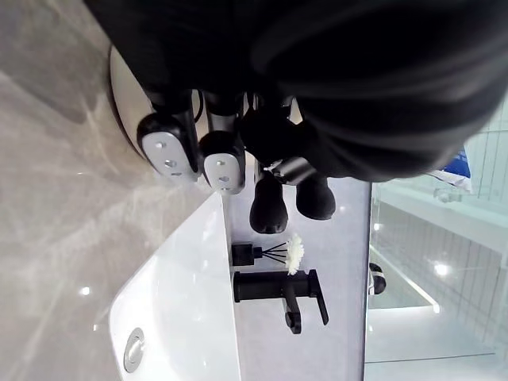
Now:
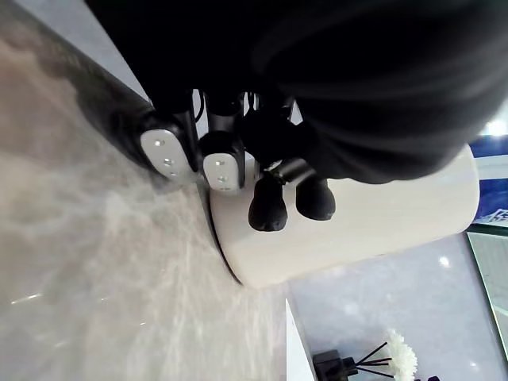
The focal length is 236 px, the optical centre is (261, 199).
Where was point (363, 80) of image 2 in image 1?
on the gripper
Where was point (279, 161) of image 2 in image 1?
on the gripper
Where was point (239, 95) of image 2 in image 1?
on the gripper
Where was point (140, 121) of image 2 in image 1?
on the gripper
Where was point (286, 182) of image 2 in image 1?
on the gripper
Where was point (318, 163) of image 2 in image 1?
on the gripper
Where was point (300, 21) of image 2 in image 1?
on the gripper
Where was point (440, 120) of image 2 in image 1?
on the gripper
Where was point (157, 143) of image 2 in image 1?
on the gripper
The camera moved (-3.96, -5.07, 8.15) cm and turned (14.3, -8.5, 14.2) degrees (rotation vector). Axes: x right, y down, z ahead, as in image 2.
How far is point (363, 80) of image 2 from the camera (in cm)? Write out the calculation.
Match in image 1: it moves with the camera, so can't triangulate
Estimated depth: about 4.4 cm
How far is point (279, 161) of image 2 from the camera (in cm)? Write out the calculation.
Match in image 1: it moves with the camera, so can't triangulate
Estimated depth: about 8.9 cm
